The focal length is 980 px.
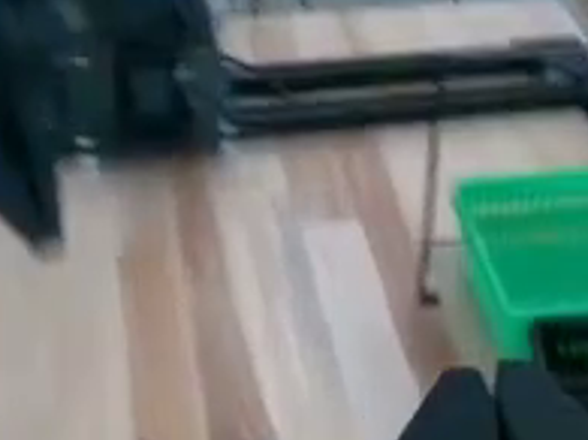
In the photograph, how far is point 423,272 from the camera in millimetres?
692

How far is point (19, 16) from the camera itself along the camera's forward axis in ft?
1.160

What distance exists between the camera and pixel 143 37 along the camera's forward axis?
72.6cm

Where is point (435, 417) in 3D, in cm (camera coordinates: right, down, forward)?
(1.3, 1.8, 8.8)

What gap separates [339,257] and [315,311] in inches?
2.21

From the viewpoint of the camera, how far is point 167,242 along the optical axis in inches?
28.07

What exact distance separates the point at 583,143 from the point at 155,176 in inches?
13.89

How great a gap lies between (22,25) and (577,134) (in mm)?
568

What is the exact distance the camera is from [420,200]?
748mm

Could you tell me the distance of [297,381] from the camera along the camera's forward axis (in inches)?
24.40

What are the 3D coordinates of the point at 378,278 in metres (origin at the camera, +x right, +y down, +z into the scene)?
(0.062, 0.042, 0.688)

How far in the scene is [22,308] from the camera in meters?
0.666

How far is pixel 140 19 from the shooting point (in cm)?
70.8

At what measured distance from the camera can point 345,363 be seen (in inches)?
24.81

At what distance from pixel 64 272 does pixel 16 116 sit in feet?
1.107

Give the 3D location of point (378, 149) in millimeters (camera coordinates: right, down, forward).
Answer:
(71, -58, 795)

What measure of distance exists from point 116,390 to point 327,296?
0.156 m
